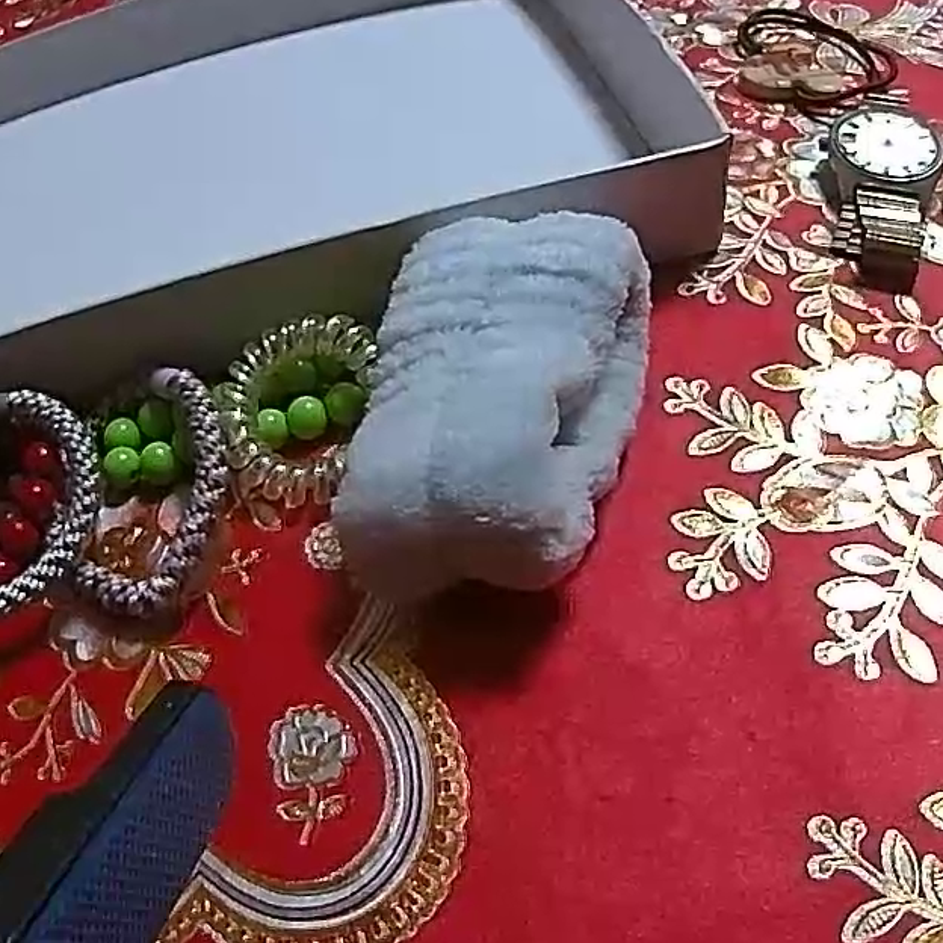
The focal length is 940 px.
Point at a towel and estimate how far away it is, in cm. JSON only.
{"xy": [499, 411], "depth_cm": 15.9}
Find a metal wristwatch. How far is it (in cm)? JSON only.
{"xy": [884, 170], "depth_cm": 25.1}
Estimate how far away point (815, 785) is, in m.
0.150
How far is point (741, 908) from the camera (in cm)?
13.6
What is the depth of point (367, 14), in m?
0.355
